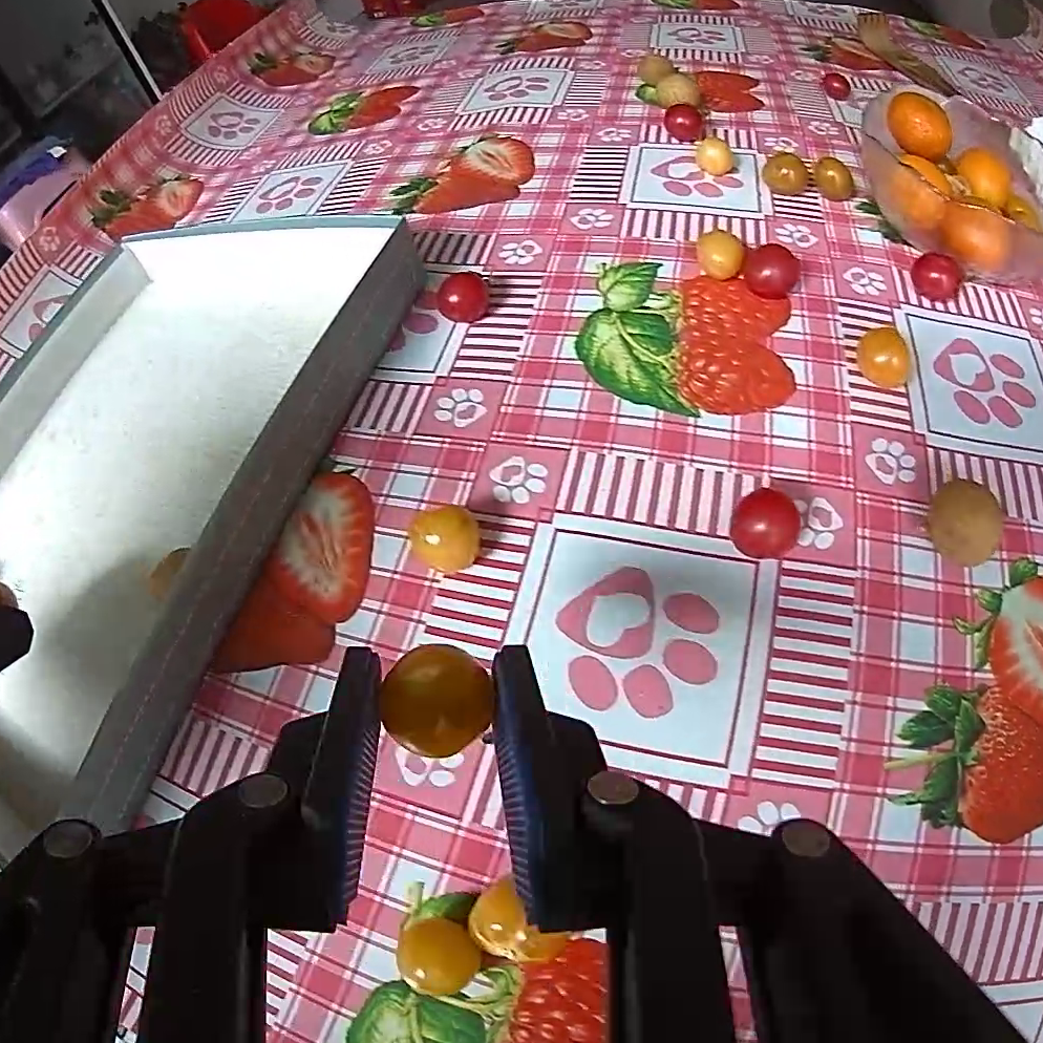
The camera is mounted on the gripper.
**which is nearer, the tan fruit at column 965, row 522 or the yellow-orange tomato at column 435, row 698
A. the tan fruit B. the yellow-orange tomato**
B.

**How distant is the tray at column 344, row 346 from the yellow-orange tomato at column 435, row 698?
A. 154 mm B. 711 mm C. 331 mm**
A.

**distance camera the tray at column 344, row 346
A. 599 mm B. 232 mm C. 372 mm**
B.

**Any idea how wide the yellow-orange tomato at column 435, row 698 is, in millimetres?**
22 mm

